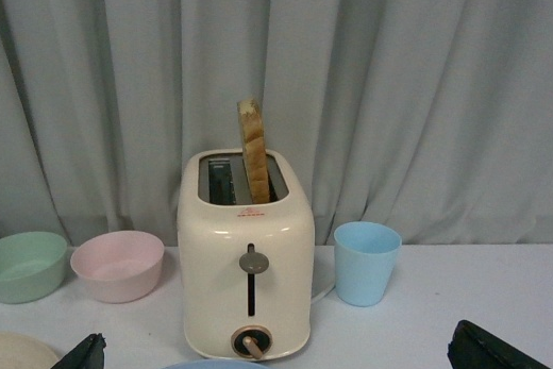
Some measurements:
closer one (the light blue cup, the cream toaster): the cream toaster
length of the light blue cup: 100 millimeters
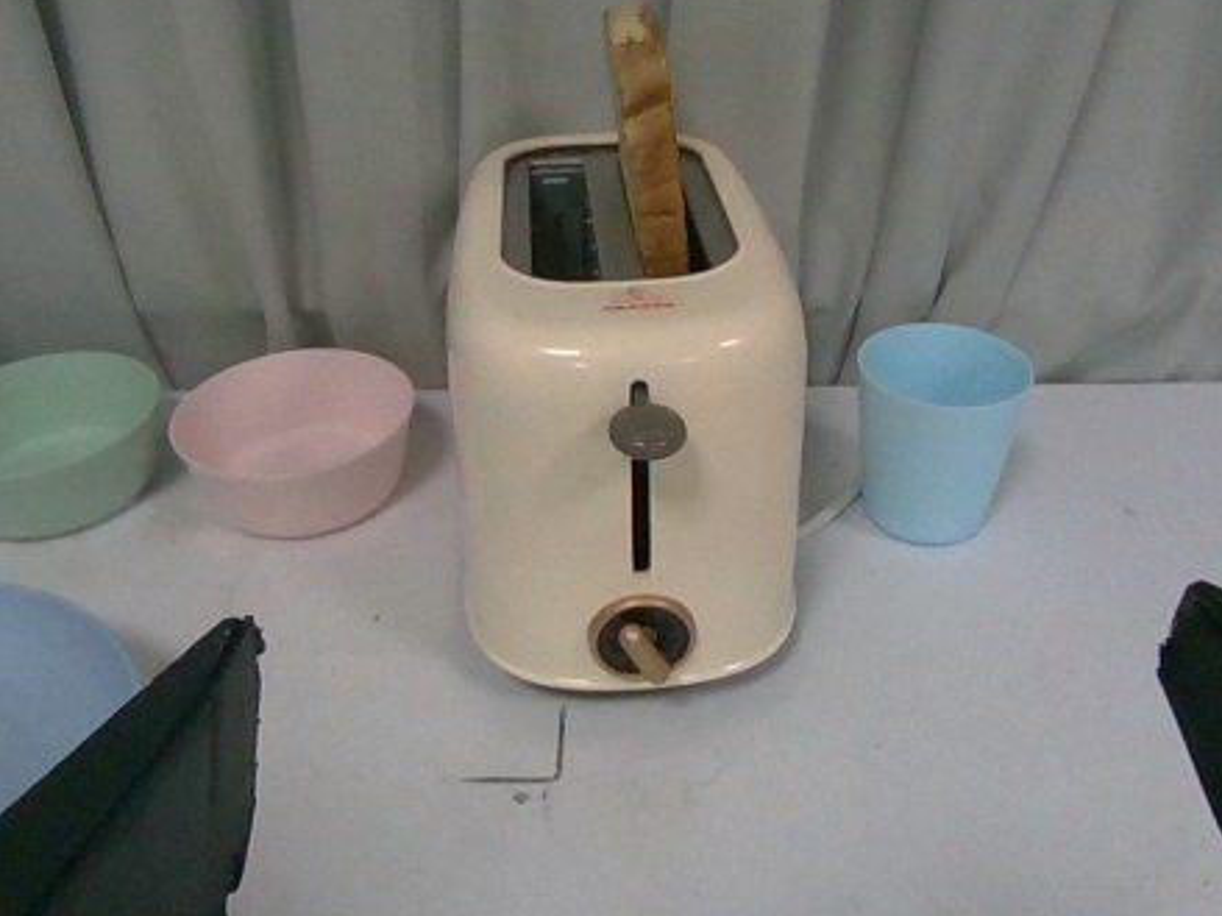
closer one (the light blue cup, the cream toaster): the cream toaster
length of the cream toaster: 187 millimeters
